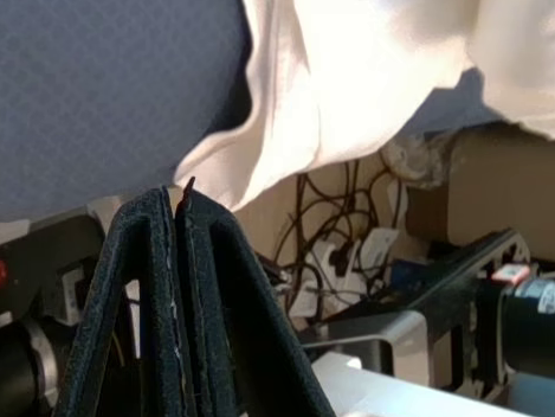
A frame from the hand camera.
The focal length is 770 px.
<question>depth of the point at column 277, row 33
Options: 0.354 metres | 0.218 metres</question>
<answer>0.354 metres</answer>
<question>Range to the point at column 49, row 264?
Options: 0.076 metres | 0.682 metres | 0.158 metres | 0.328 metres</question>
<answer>0.682 metres</answer>
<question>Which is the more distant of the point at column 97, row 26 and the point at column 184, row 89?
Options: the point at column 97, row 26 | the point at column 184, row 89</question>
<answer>the point at column 184, row 89</answer>
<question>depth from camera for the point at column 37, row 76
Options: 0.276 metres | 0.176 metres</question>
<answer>0.276 metres</answer>
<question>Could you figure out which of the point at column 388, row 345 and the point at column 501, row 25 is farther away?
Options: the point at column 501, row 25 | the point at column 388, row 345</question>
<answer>the point at column 388, row 345</answer>
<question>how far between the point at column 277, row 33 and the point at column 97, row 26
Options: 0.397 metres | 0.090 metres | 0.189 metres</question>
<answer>0.090 metres</answer>
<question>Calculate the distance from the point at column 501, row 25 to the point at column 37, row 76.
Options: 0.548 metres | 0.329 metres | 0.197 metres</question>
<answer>0.197 metres</answer>
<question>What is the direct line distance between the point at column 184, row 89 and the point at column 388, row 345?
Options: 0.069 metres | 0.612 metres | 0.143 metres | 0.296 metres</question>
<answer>0.296 metres</answer>
